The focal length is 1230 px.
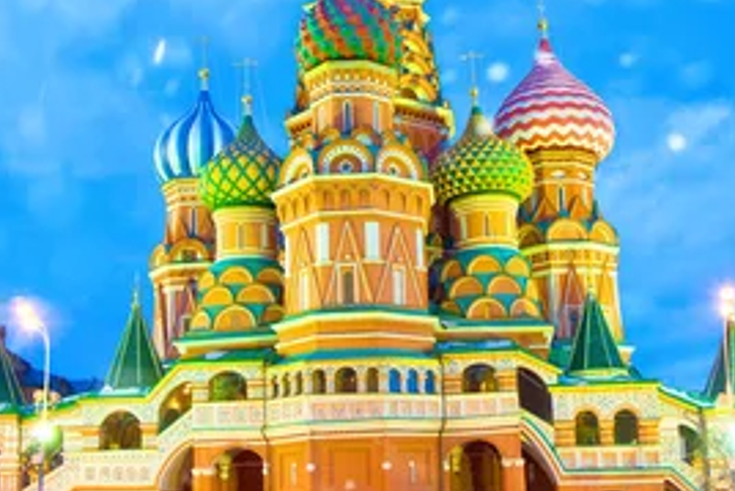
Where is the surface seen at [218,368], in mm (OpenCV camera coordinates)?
(-5896, 4864, 48741)

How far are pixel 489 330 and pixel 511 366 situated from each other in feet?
12.9

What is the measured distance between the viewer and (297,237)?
49.6 meters

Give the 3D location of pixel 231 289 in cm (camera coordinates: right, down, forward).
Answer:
(-585, 189, 5316)

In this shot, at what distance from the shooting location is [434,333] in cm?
4900

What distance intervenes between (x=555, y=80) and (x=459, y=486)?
24.5 meters

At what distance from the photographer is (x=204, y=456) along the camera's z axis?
157 feet

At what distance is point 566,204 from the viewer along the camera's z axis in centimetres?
6194

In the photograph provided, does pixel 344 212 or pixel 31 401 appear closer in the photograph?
pixel 344 212

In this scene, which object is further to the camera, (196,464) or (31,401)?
(31,401)

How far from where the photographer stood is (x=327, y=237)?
48369 millimetres

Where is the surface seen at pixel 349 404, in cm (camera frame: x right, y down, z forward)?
(-65, 584, 4541)

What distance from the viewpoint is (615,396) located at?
158 feet

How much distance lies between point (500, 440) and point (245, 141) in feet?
64.5

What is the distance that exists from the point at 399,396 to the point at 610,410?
8686mm

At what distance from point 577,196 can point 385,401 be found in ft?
68.9

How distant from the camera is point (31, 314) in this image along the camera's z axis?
39141 mm

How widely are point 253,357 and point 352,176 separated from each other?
26.8 feet

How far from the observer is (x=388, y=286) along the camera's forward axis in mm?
48058

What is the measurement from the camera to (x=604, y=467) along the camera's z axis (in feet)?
154
